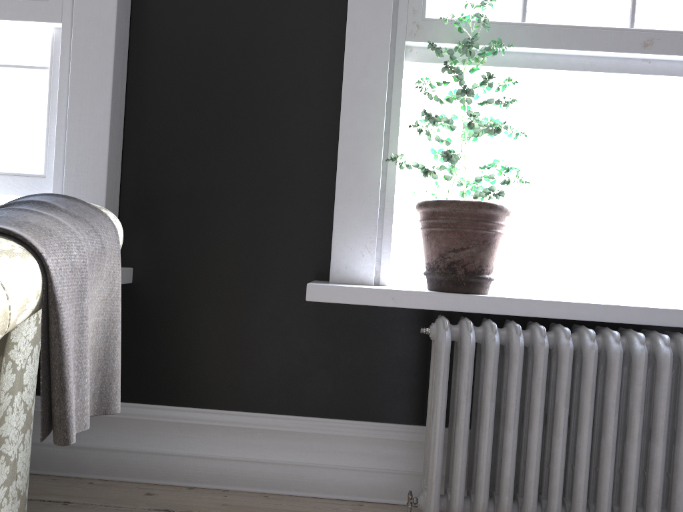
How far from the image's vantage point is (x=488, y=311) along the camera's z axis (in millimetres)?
2195

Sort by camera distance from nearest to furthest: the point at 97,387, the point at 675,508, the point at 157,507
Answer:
the point at 97,387 < the point at 675,508 < the point at 157,507

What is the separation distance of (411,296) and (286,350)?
0.64 m

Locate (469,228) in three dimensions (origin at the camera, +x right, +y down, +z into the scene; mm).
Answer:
(470, -145, 2164)

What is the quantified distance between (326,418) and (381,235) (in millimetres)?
814

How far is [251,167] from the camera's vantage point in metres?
2.52

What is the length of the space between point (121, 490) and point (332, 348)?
104cm

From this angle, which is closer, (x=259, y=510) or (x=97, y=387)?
(x=97, y=387)

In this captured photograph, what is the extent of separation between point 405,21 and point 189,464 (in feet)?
6.70

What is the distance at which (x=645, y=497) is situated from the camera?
2.18 metres

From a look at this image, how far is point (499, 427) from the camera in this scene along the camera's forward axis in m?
2.22

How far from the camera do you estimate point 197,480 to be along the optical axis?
8.23ft

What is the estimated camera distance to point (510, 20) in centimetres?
238

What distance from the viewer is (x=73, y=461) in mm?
2528

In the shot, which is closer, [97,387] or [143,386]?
[97,387]

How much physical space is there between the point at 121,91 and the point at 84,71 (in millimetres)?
156

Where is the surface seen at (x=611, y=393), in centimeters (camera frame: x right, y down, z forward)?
(96, 45, 210)

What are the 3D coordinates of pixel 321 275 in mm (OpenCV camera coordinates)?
(-87, 33, 2516)

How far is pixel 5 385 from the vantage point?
1.44 metres

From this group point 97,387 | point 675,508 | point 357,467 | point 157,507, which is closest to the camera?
point 97,387

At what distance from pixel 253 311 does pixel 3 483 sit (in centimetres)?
120

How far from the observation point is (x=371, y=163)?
236 cm
